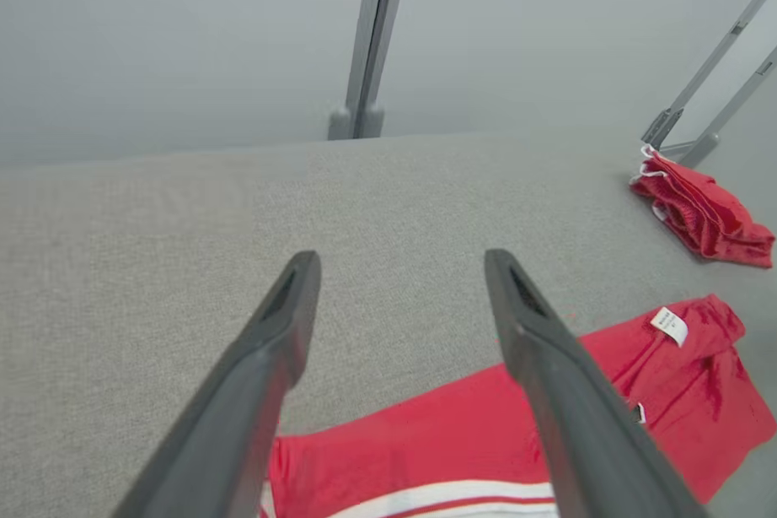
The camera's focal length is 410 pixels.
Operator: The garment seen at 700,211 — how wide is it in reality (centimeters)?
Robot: 7.9
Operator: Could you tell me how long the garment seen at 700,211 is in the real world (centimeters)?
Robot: 19.0
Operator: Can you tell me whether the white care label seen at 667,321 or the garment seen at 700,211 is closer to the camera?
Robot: white care label
